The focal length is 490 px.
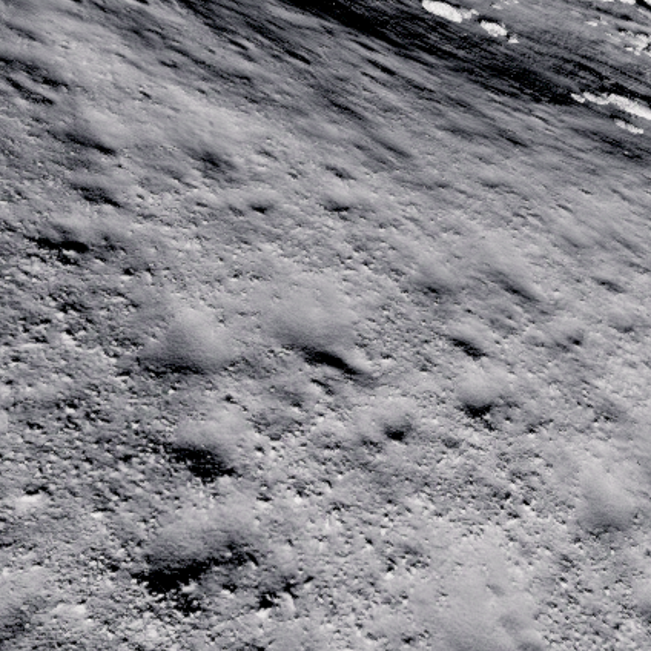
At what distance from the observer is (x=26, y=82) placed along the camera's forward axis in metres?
8.05

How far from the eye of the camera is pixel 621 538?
21.2 ft

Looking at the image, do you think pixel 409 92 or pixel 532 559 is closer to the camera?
pixel 532 559

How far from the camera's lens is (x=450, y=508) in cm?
602

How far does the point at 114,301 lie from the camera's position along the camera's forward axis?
6.30 m

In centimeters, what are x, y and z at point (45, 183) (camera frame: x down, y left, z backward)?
(-196, 373, -697)

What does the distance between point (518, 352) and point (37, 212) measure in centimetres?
714

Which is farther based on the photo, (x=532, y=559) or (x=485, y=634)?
(x=532, y=559)

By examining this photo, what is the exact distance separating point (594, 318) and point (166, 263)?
24.6ft

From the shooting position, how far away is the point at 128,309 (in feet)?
20.6

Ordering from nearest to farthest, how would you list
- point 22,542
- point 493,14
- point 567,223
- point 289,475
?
point 22,542 → point 289,475 → point 567,223 → point 493,14

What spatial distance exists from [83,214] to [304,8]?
37.0ft

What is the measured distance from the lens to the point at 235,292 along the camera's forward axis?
22.6ft

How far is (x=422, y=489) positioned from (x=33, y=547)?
389 cm

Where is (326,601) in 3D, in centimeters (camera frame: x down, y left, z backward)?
(269, -4, -517)

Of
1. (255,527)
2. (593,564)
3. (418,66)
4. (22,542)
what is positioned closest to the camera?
(22,542)

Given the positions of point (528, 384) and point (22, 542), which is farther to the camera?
point (528, 384)

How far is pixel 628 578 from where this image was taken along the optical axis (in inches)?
243

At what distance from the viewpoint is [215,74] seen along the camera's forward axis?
32.7 feet

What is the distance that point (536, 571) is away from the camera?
5.90 meters

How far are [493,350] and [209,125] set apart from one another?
634 cm

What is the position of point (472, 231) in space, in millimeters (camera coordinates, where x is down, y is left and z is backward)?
(-1882, -2908, -9293)

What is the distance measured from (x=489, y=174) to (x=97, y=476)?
376 inches
